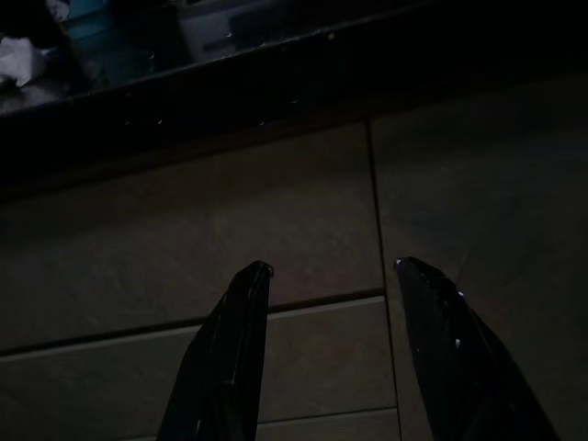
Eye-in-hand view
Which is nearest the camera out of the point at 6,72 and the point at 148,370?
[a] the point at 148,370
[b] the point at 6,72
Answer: b
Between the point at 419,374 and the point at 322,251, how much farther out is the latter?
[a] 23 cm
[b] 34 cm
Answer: a
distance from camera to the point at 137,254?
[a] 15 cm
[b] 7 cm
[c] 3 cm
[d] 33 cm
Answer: d
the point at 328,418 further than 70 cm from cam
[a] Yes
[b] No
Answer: b
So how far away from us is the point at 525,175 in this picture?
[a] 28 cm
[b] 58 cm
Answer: a
